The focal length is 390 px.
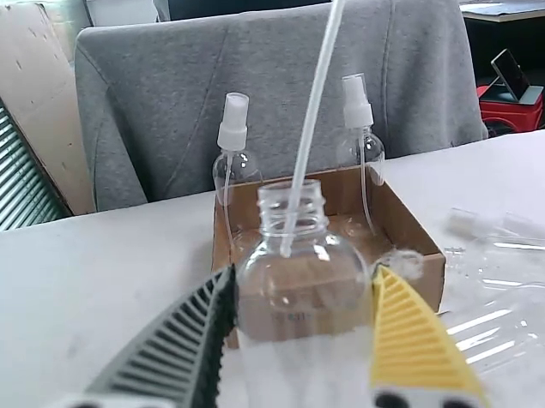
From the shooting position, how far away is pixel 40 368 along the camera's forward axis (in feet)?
1.049

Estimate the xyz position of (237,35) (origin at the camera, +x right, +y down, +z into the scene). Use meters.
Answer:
(-0.040, -0.189, 0.437)

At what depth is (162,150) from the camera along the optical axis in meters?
0.504

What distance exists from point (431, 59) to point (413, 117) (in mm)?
83

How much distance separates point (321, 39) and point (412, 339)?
0.434 meters

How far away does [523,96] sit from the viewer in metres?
1.067

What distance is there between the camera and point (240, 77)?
456 millimetres

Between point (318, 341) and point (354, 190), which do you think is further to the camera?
point (354, 190)

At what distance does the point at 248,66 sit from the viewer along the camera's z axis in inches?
17.87

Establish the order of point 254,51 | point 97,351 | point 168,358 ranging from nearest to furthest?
1. point 168,358
2. point 97,351
3. point 254,51

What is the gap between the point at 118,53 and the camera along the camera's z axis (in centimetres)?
43.8

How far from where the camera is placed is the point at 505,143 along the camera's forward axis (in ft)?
1.745

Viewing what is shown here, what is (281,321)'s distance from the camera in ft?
0.380

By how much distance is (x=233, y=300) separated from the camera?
12.3 cm

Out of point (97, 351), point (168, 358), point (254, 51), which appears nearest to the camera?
point (168, 358)

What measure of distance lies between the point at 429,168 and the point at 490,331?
27.4cm

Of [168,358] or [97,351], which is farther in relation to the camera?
[97,351]

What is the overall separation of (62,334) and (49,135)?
98.8cm

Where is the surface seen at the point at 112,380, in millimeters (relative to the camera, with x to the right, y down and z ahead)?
(-33, 37, 81)

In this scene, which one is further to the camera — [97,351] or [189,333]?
[97,351]

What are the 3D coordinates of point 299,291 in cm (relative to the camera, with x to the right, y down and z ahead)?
(0.8, 2.5, 11.2)

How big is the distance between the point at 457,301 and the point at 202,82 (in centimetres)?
34.9

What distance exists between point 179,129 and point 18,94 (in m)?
0.812
